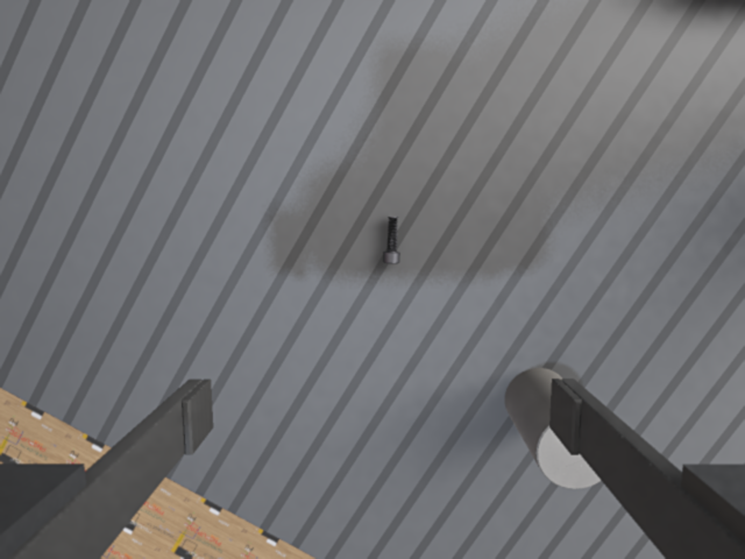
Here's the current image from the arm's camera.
Camera view: the cylinder at (537,433) left or right of the gripper? Use a full sentence. Answer: Relative to my fingers, the cylinder at (537,433) is on my right.
Can you tell me the distance from the gripper's fingers to the bolt at (391,242)? Use a full sentence. Answer: The straight-line distance between the gripper tips and the bolt at (391,242) is 0.147m.
Relative to the gripper's current aim, how far over and up or down is the point at (421,528)? Use a full sentence. Answer: To center the point at (421,528) on the tool axis, the gripper moves 0.026m right and 0.142m down.
In which lateral direction, left or right, does the point at (206,71) sit relative to the gripper? Use a full sentence. Answer: For alignment with the point at (206,71), the direction of travel is left.
